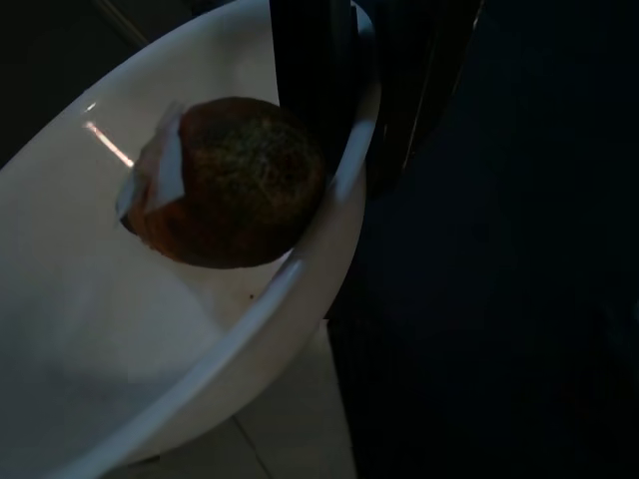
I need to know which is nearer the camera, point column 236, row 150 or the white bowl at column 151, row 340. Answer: Point column 236, row 150
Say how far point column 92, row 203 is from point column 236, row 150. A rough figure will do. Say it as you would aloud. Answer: Twelve centimetres
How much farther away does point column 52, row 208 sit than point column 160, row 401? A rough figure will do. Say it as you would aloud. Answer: Nine centimetres
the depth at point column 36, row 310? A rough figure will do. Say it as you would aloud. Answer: Fourteen centimetres
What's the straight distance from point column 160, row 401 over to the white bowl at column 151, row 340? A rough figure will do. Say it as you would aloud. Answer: Eight centimetres
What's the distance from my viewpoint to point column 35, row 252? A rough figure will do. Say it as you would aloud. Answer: Fifteen centimetres
